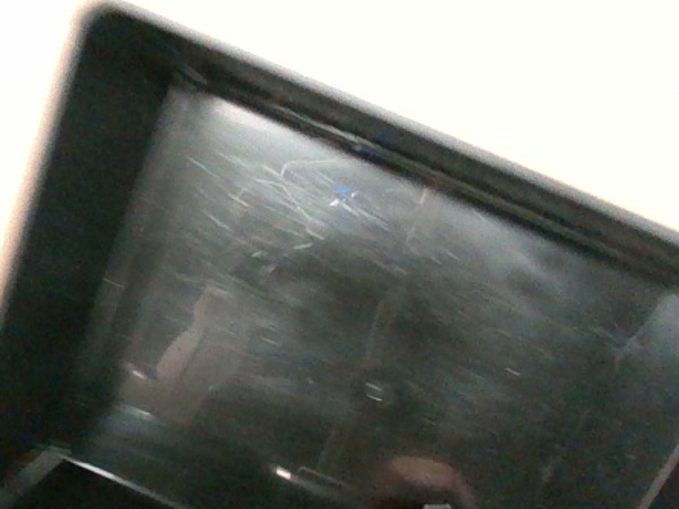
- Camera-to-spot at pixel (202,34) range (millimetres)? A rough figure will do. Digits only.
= 188
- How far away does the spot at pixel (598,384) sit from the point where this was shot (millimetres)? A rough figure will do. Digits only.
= 303
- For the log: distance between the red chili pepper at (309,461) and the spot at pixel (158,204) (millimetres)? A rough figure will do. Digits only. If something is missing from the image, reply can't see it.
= can't see it
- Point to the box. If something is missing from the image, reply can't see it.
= (407,307)
